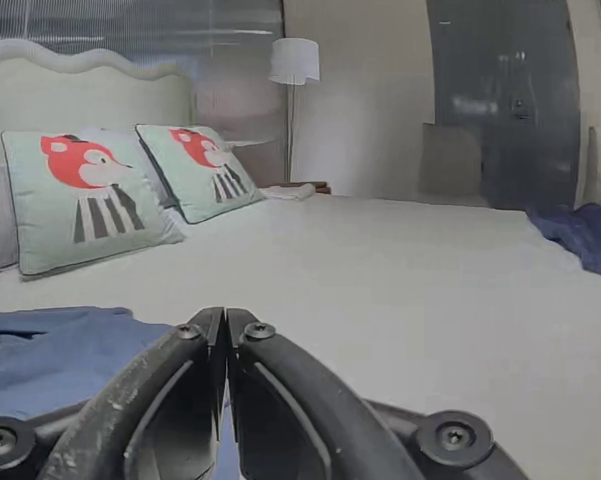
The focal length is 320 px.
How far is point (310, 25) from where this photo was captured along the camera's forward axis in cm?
249.7

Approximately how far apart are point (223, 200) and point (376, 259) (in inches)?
22.00

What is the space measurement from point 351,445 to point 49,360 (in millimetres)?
406

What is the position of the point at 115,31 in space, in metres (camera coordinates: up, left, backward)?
(0.891, 0.772, -0.982)

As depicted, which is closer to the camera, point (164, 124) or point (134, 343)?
point (134, 343)

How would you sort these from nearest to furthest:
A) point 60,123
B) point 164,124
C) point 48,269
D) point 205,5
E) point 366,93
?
1. point 48,269
2. point 60,123
3. point 164,124
4. point 205,5
5. point 366,93

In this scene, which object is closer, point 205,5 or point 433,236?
point 433,236

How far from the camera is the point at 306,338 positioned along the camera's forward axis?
0.437 metres

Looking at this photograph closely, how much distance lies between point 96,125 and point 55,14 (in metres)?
0.490

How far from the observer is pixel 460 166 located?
168.3 cm

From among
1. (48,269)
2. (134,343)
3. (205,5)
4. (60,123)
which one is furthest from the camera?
(205,5)

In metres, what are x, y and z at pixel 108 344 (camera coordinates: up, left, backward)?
(-0.146, 0.236, -0.344)

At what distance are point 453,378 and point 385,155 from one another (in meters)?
2.546

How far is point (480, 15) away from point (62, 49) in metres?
3.027

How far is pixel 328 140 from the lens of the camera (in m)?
2.772

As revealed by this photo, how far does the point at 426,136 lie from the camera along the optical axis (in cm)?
174.6

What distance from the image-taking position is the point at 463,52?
85.95 inches

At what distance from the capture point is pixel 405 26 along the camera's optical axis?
2.255 metres

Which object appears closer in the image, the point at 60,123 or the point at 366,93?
the point at 60,123

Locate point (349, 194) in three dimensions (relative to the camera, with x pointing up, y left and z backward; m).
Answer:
(0.402, -0.450, -2.867)

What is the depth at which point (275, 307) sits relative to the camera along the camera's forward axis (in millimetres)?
509

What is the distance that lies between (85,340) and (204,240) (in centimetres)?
47.1

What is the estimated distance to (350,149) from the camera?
274.0 centimetres
